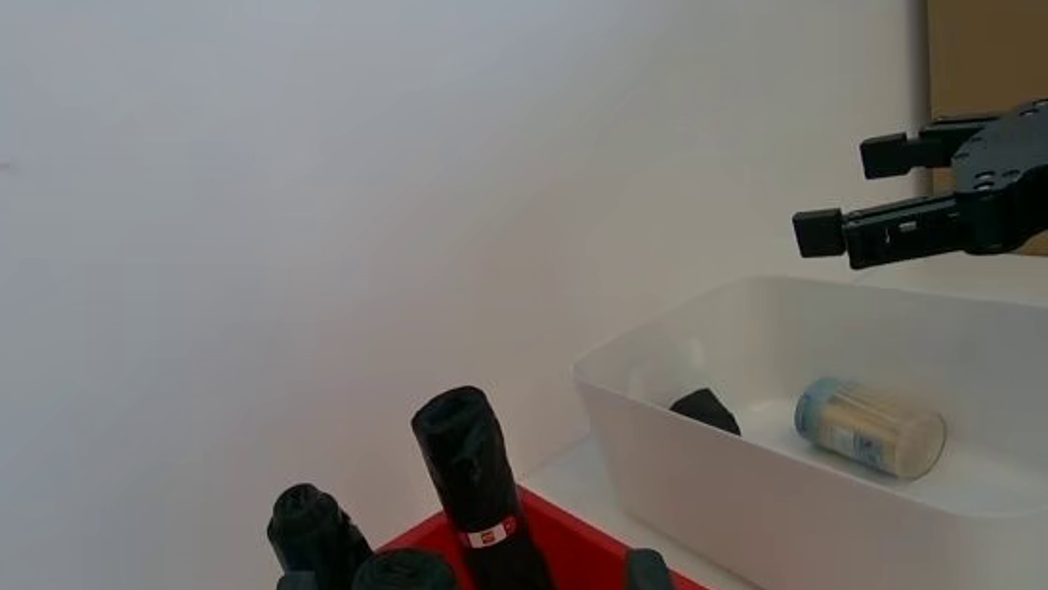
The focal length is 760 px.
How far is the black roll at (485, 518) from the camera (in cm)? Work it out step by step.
Physical size ≈ 3.7 cm
Edge pixels: (457, 529), (519, 506)
Size in pixels = √((519 - 457)² + (529 - 506)²) = 66 px
Distance from the camera = focal length · physical size / size in pixels = 760 · 3.7 / 66 = 42.6 cm
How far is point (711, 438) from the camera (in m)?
0.41
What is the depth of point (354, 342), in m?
0.54
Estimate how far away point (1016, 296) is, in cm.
67.3
